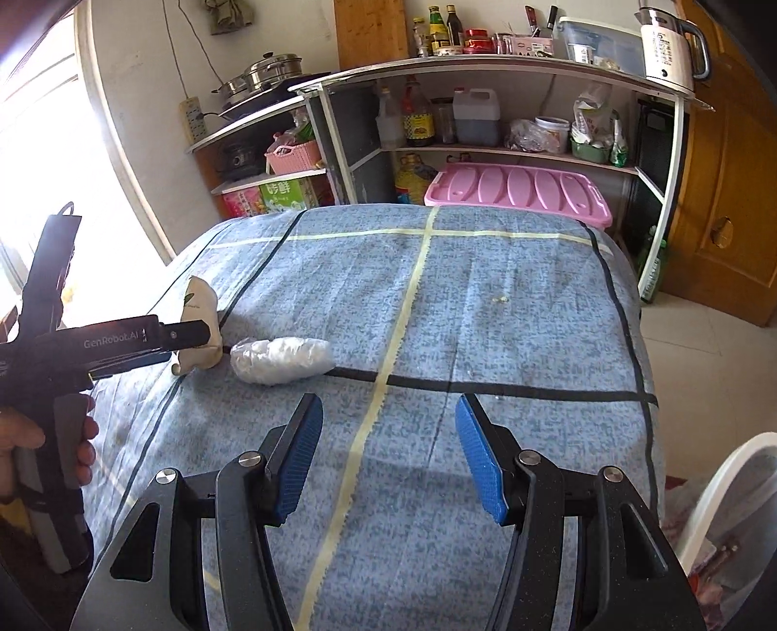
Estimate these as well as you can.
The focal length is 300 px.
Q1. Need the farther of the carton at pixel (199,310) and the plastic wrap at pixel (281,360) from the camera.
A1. The carton sits farther back.

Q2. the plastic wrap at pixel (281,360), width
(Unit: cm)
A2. About 2.9 centimetres across.

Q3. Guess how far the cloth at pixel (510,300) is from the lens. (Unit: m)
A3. 0.194 metres, roughly.

